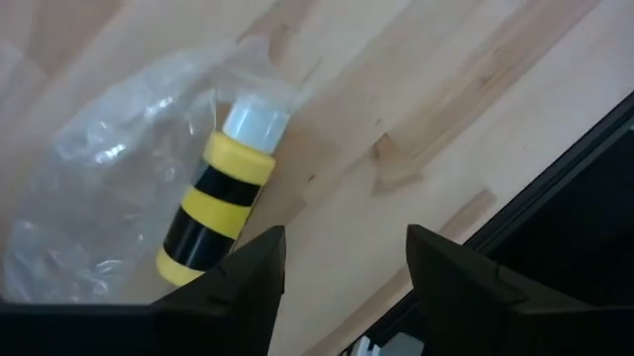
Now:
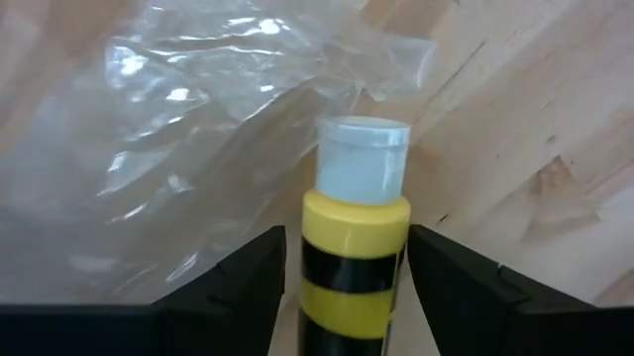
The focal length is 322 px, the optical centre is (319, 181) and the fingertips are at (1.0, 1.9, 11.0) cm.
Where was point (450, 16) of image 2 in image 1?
[296, 41]
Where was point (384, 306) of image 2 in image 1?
[240, 218]
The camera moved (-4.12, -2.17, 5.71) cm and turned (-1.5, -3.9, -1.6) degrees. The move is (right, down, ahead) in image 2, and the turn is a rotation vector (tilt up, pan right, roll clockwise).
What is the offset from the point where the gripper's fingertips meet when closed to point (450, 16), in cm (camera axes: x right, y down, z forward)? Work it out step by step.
Same point in image 1: (296, 41)
Lens distortion: small
Corrected for the turn = (296, 41) rotated by (1.5, 3.9, 1.6) degrees = (322, 31)
Disparity in x = 322 - 450 = -128 px
Pixels from centre = 322 - 319 = 3 px
Depth = (focal length × move right - pixels from centre × move ahead) / disparity = (322 × (-4.12) - 3 × 5.71) / (-128) = (-1326.64 - 17.13) / (-128) = -1343.77 / (-128) = 10.5 cm
Right of the camera = (x - centre x) × depth / focal length = (450 - 319) × 10.5 / 322 = 4.3 cm
Down from the camera = (y - centre y) × depth / focal length = (16 - 181) × 10.5 / 322 = -5.4 cm
From the fingertips = (right, down, depth) - fingertips = (4.3, -5.4, 10.5) - (1.0, 1.9, 11.0) = (3.3, -7.3, -0.5) cm
If I closed now, would that point be between the fingertips? no
